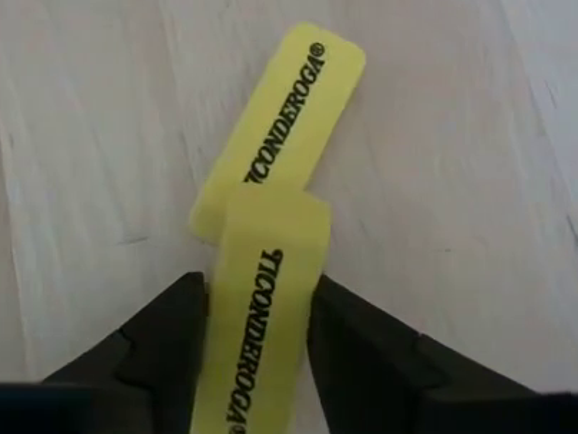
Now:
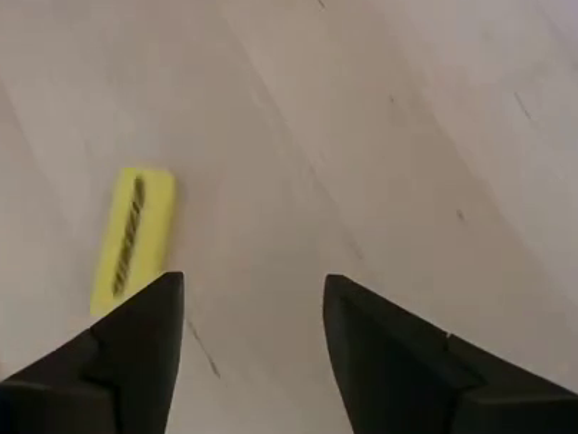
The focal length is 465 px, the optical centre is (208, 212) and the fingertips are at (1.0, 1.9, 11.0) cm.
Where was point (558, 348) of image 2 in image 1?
out of view
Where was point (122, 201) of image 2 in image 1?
[282, 71]
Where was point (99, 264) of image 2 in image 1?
[223, 153]
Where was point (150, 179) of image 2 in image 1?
[334, 49]
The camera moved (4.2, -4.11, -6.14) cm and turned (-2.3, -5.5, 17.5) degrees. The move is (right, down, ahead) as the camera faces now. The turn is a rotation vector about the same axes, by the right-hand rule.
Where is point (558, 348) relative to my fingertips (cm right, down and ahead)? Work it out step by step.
In image 1: out of view, so can't triangulate
Depth ≈ 15.2 cm
Right of the camera ≈ 11.6 cm
Down from the camera ≈ 4.5 cm
Offset = (right, down, depth) - fingertips = (11.6, 4.5, 15.2) - (1.0, 1.9, 11.0) = (10.6, 2.6, 4.2) cm
If I closed now, would that point be between the fingertips? no
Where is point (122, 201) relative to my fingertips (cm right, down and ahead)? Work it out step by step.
In image 1: (282, 71)
Lens distortion: small
Corrected for the turn = (282, 71) rotated by (2.3, 5.5, -17.5) degrees = (279, 25)
Disparity in y = 25 - 201 = -176 px
Pixels from centre = 25 - 212 = -187 px
Depth = (focal length * move down - pixels from centre * move ahead) / disparity = (465 * (-4.11) - (-187) * (-6.14)) / (-176) = (-1911.15 - 1148.18) / (-176) = -3059.33 / (-176) = 17.4 cm
Right of the camera = (x - centre x) * depth / focal length = (122 - 208) * 17.4 / 465 = -3.2 cm
Down from the camera = (y - centre y) * depth / focal length = (201 - 212) * 17.4 / 465 = -0.4 cm
Offset = (right, down, depth) - fingertips = (-3.2, -0.4, 17.4) - (1.0, 1.9, 11.0) = (-4.2, -2.3, 6.4) cm
If I closed now, would that point be between the fingertips? no
